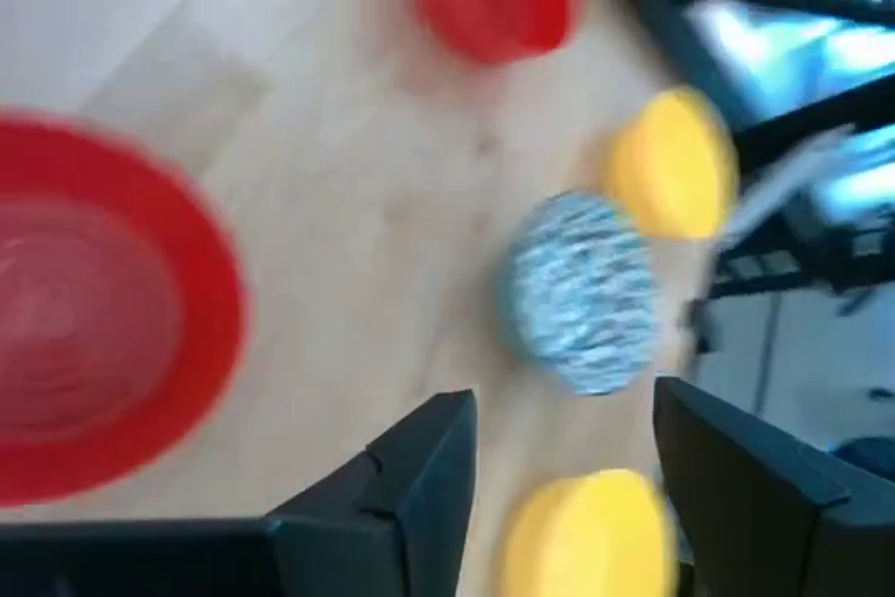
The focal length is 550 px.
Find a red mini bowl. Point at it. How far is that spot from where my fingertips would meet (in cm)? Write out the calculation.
Where the fingertips would meet: pixel (560, 397), depth: about 11.0 cm
Red mini bowl: pixel (109, 302), depth: about 20.6 cm
Forward = object depth - fingertip depth = 20.6 - 11.0 = 9.6 cm
Right of the fingertips: about -16.4 cm
Down from the fingertips: about -1.9 cm
Straight-line distance = sqrt(forward^2 + right^2 + down^2) = sqrt(9.6^2 + (-16.4)^2 + (-1.9)^2) = 19.1 cm
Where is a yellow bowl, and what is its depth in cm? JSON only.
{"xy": [590, 540], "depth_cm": 35.6}
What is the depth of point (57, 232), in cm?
19.8
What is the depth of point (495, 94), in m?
0.354
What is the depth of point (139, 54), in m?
0.223
